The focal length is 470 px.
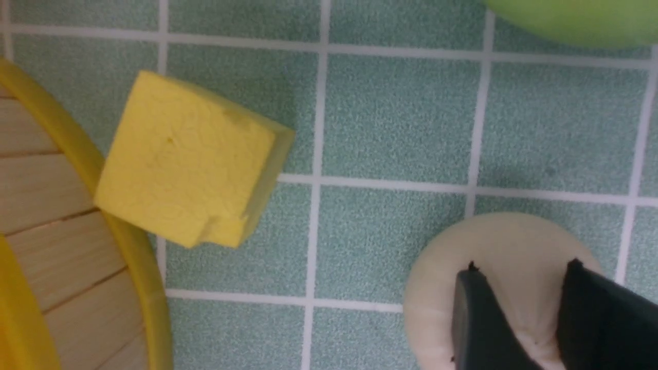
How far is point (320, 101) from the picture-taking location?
14.1 cm

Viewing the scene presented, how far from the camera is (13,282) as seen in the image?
0.310 ft

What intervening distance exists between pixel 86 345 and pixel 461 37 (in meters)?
0.129

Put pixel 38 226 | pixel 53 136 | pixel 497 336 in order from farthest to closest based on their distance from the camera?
1. pixel 53 136
2. pixel 38 226
3. pixel 497 336

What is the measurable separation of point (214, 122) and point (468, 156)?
0.076 metres

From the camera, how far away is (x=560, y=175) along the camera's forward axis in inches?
5.56

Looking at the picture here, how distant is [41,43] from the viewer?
0.143 meters

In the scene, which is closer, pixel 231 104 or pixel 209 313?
pixel 231 104

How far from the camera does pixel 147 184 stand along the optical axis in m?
0.112

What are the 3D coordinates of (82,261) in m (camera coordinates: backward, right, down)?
(-0.117, -0.064, 0.017)

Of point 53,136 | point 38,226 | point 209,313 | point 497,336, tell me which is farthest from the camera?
point 209,313

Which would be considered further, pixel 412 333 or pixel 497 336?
pixel 412 333

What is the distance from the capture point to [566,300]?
11.1cm

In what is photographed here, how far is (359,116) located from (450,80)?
29 mm

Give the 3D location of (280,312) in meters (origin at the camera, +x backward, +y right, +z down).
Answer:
(-0.152, -0.019, 0.039)

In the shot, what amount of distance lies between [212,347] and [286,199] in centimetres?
5.6

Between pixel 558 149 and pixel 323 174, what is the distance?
0.071 meters

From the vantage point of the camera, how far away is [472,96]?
139 millimetres

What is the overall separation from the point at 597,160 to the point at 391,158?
61 millimetres

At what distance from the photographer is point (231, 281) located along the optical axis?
0.151m

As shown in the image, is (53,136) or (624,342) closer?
(624,342)

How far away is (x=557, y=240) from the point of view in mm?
118

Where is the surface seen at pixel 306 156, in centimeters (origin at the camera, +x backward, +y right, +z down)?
(-14.4, -1.0, -1.1)
